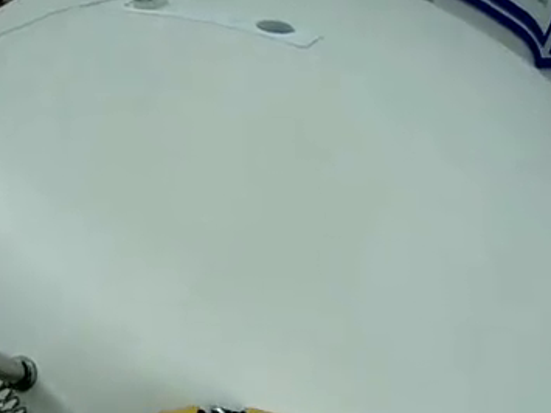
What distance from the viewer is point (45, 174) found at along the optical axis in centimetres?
16.8

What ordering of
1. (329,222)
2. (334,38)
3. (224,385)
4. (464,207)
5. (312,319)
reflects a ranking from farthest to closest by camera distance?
(334,38) > (464,207) > (329,222) > (312,319) > (224,385)

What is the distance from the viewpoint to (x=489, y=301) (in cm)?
16.0

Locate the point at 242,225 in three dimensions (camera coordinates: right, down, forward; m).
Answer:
(-0.016, 0.010, 0.164)

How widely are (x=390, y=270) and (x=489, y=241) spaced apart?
0.092 meters

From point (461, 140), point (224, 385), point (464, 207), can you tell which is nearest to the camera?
point (224, 385)

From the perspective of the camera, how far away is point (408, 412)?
11.9 centimetres

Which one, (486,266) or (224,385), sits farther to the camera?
(486,266)

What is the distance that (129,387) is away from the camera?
4.29 inches

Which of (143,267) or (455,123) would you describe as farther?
(455,123)

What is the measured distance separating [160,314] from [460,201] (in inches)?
7.92

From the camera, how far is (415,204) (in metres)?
0.193

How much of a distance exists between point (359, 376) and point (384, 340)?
2.2cm

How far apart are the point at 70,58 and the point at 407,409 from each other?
385 millimetres

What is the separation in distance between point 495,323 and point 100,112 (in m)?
0.294

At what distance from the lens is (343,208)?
181 mm

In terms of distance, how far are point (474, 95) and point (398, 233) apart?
268 mm

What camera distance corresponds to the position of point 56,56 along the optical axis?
0.264 meters

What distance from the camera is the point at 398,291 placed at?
155 millimetres

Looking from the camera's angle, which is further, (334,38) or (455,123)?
(334,38)

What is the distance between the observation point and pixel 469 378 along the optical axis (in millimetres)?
132

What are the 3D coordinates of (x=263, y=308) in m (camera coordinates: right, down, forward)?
(-0.005, 0.045, 0.140)

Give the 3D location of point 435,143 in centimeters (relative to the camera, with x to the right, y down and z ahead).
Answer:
(12.8, -5.3, 23.8)
